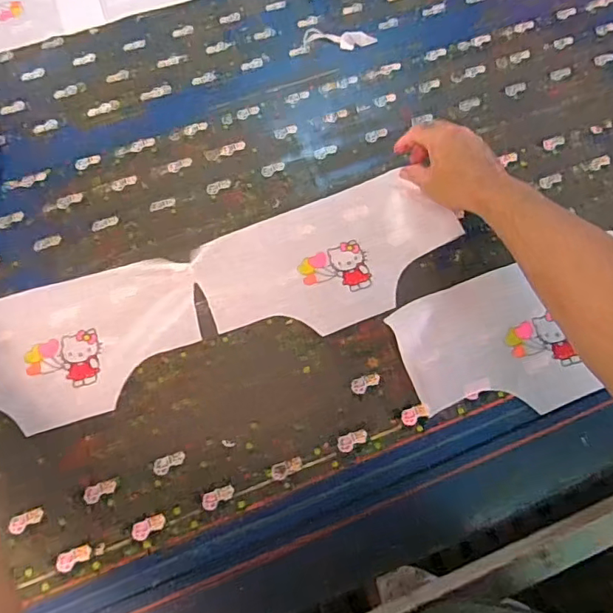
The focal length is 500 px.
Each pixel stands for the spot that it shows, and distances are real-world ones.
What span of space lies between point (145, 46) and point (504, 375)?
683 millimetres

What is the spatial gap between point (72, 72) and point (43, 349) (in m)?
0.422

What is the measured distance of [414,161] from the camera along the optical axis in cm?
63.1

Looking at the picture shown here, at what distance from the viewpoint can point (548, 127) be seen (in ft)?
2.263

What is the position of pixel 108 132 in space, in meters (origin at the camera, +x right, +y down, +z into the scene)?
(-0.278, -0.246, 0.679)

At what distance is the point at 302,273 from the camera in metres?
0.617

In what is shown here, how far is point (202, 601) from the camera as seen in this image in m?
0.530

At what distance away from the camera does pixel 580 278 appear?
0.431 m

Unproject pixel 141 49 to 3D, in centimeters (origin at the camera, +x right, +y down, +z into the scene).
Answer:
(-25.3, -39.4, 72.6)

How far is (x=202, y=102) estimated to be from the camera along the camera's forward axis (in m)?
0.697

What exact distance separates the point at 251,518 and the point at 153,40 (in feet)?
2.232

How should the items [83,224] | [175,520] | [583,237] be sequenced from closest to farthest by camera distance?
[583,237]
[175,520]
[83,224]

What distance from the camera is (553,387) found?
58.3 centimetres

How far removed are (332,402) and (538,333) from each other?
258mm

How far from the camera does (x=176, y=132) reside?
2.227 feet

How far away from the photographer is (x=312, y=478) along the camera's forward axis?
555 millimetres

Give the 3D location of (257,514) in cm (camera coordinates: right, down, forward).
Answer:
(-5.2, 21.3, 54.6)

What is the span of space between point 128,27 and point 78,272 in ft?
1.361

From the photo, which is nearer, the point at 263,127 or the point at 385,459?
the point at 385,459

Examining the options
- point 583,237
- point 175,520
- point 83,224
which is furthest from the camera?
point 83,224

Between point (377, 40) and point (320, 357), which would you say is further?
point (377, 40)

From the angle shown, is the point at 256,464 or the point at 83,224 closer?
the point at 256,464

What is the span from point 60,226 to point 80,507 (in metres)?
0.333
